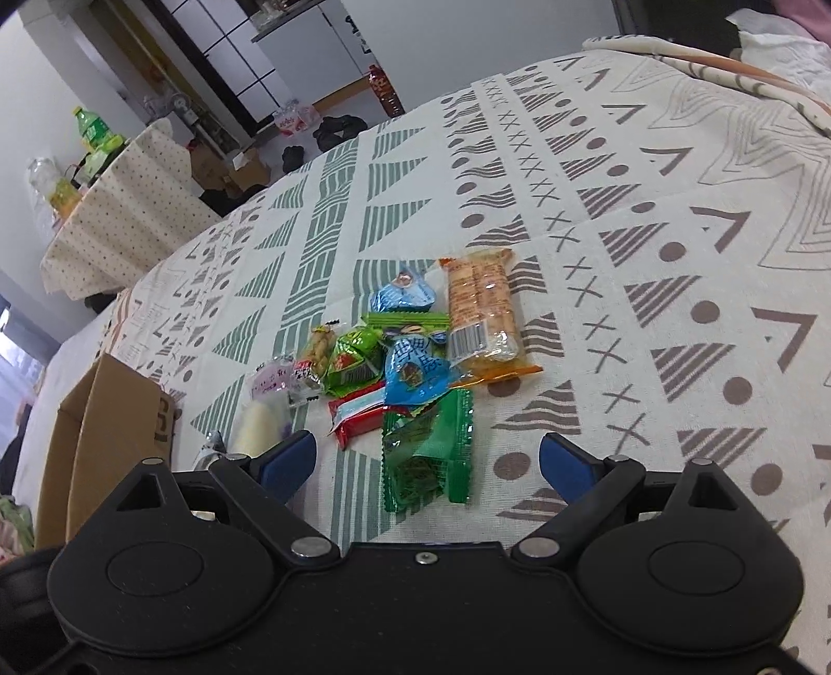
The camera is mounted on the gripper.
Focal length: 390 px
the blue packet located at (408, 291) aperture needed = 3.6 cm
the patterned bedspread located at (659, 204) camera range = 21.3 cm
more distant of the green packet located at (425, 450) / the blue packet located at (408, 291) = the blue packet
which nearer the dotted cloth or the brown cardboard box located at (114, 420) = the brown cardboard box
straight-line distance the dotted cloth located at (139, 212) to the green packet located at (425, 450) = 96.2 cm
